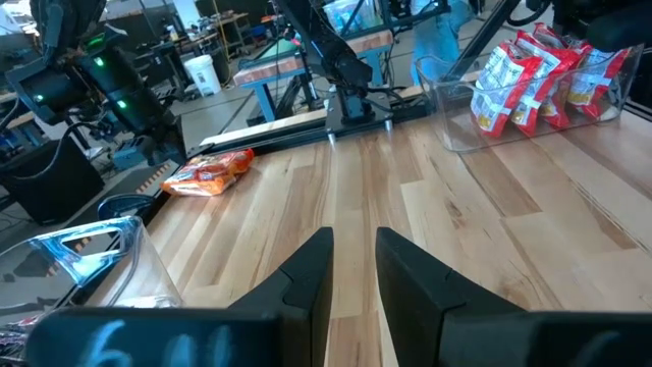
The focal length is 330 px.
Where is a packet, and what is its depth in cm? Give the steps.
Pixel: (512, 64)
Endpoints: (479, 124), (521, 49)
Size in the image = sqrt((521 - 479)^2 + (124 - 49)^2) = 86 px
Actual size ≈ 11.5 cm
Distance from the camera = focal length * actual size / size in the image = 330 * 11.5 / 86 = 44.1 cm
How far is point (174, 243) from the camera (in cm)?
47.1
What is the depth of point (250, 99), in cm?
454.1
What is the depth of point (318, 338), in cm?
6.4
